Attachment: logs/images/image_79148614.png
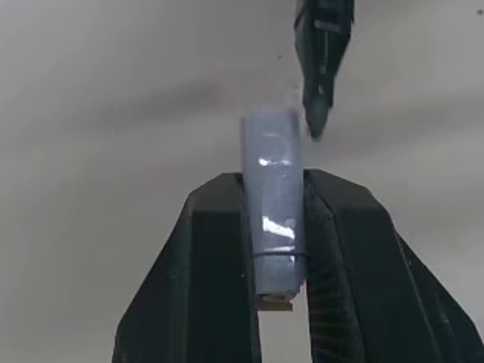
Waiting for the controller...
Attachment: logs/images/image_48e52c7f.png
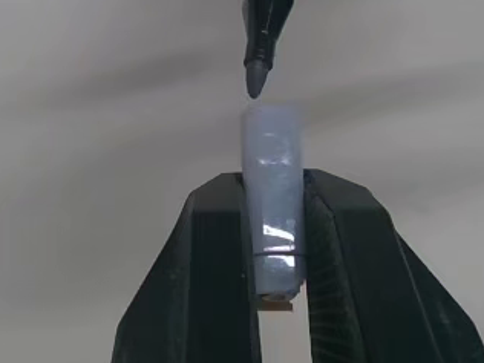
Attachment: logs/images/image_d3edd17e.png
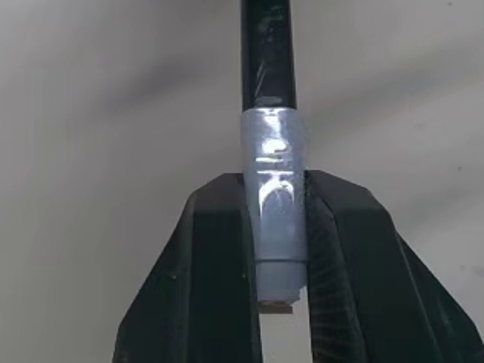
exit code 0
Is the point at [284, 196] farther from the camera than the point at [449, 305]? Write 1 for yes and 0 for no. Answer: 1
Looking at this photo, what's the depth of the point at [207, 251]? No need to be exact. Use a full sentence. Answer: Seen from the camera, the point at [207, 251] lies at a depth of 7 cm.
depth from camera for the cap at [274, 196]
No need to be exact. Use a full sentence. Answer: The depth at the cap at [274, 196] is 9 cm.
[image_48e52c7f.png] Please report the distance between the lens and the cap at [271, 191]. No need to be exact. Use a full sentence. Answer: In camera coordinates, the cap at [271, 191] has a depth of 9 cm.
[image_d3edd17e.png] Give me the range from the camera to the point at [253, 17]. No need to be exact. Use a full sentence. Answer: The point at [253, 17] lies at roughly 10 cm from the camera.
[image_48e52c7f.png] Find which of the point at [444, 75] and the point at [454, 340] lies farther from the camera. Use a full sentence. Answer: As for the point at [444, 75] and the point at [454, 340], the farther away is the point at [444, 75].
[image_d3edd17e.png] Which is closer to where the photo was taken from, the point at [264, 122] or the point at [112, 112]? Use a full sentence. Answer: The point at [264, 122] and the point at [112, 112] differ in depth, and the closer of them is the point at [264, 122].
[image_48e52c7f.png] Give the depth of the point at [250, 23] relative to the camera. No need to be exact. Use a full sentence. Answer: The point at [250, 23] appears at a camera distance of 12 cm.
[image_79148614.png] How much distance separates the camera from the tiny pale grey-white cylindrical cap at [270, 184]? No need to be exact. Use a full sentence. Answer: The tiny pale grey-white cylindrical cap at [270, 184] sits 9 cm from the camera.
